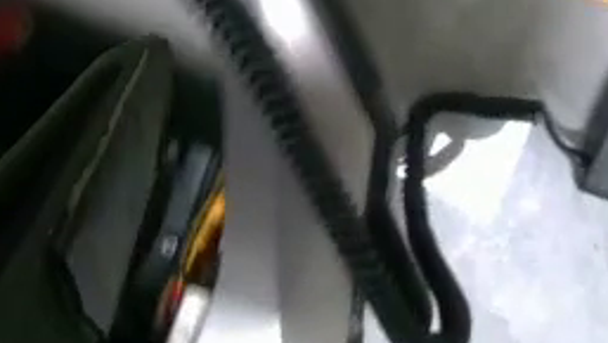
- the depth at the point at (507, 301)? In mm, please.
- 798 mm
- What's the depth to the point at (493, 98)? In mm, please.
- 720 mm
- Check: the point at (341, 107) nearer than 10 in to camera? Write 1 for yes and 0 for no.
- 0
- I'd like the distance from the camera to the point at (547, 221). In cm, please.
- 76.3 cm
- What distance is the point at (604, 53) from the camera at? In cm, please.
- 68.0 cm
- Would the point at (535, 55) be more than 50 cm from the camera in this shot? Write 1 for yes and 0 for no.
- 1
